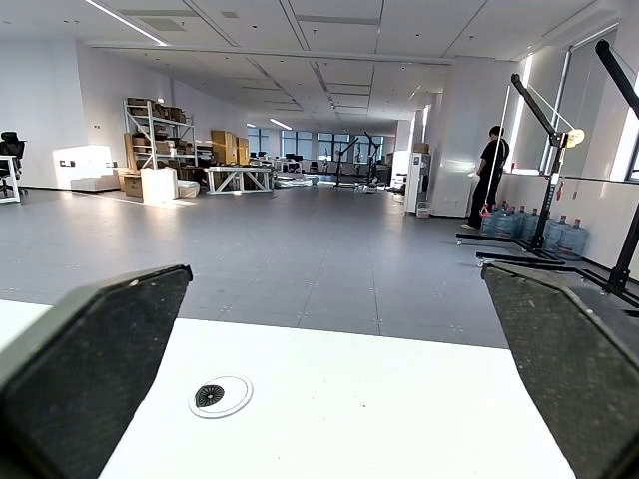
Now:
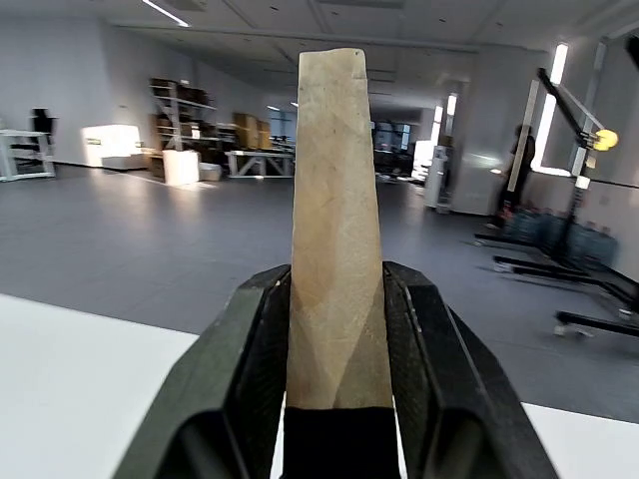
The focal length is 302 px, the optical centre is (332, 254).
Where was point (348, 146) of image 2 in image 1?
moved
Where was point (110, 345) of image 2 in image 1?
hidden
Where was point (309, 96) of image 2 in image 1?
moved
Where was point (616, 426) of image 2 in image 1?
out of view
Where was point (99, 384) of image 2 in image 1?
hidden
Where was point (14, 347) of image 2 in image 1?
hidden
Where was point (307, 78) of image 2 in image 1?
moved
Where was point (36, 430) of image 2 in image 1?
hidden
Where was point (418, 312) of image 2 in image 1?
on the gripper
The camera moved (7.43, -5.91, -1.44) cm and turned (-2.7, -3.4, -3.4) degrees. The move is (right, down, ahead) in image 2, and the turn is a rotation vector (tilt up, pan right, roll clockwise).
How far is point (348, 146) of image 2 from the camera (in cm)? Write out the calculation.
Same point in image 1: it moved, so can't triangulate
Estimated depth ≈ 10.6 cm
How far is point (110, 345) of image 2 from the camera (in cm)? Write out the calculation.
Same point in image 1: hidden, so can't triangulate
Estimated depth ≈ 42.8 cm
